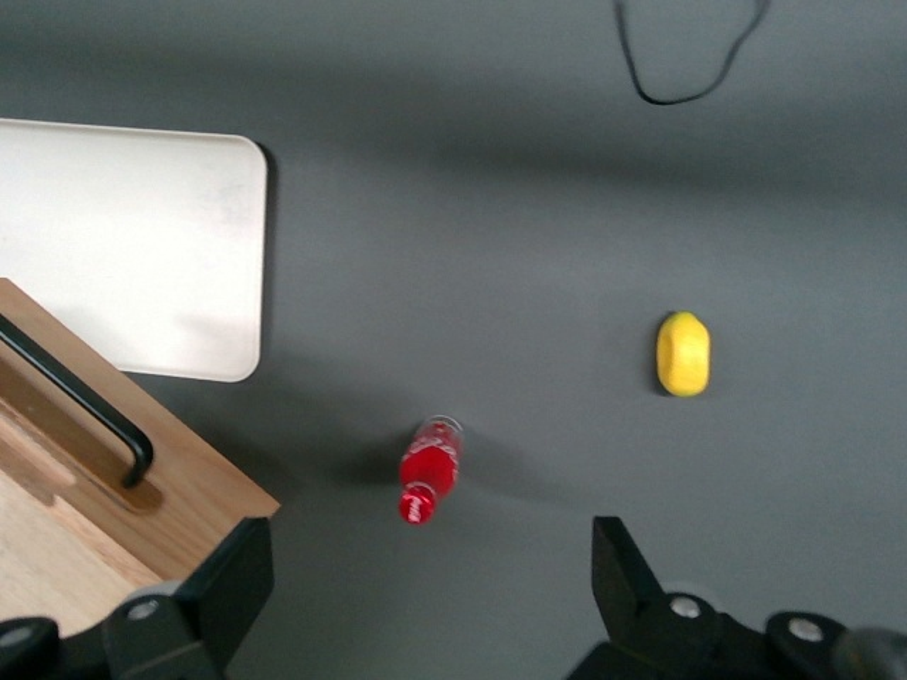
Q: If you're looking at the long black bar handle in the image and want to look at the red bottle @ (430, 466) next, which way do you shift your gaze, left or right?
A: Right
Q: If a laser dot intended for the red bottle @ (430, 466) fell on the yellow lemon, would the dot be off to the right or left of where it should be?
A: Right
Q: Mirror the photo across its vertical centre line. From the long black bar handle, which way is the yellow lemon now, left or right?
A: Left
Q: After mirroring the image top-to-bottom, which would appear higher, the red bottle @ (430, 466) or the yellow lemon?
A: The red bottle
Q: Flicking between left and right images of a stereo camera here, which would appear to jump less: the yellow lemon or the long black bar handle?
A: The yellow lemon
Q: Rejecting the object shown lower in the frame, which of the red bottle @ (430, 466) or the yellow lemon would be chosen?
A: The yellow lemon
